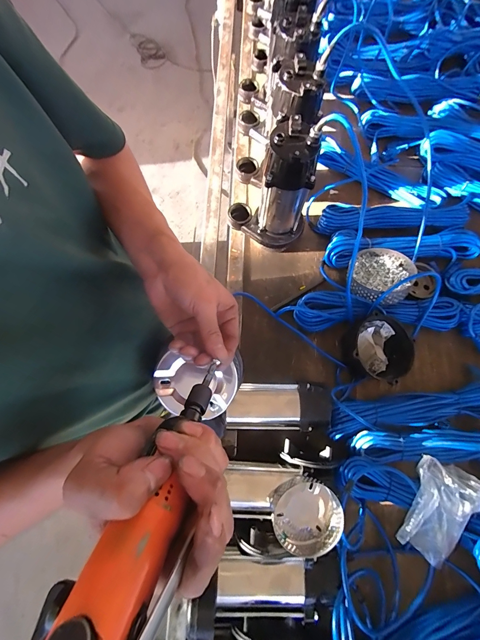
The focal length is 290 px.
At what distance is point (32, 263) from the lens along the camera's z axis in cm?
23.2

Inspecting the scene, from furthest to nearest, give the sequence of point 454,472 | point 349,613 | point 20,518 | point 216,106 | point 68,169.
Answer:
point 216,106, point 454,472, point 349,613, point 68,169, point 20,518

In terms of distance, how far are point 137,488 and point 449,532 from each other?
59.6cm

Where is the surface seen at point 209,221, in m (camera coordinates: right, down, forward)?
(-0.079, -0.251, 0.735)

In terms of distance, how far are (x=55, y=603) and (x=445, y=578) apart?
2.252 ft

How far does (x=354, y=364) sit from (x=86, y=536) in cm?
148.9

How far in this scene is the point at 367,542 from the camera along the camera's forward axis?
1.746 ft

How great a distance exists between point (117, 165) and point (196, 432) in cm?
31.2

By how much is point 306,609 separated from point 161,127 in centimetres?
254.5

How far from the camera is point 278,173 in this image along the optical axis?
489mm

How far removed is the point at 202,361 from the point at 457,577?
2.118ft

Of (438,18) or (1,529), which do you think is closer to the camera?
(1,529)

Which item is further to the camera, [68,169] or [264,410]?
[264,410]

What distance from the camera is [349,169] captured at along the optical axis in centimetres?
75.2

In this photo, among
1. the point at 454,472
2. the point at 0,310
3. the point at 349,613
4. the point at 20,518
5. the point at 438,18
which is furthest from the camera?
the point at 438,18

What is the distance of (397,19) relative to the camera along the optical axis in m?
0.950

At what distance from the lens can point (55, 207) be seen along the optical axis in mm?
256

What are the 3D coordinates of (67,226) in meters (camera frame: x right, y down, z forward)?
(-0.163, -0.088, 0.271)

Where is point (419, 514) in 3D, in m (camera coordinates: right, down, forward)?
(0.301, 0.327, 0.481)

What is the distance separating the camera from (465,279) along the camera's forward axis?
655 mm

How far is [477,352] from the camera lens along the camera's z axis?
64.6 cm

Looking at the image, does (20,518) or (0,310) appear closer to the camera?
(0,310)

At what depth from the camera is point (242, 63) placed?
91.9 centimetres
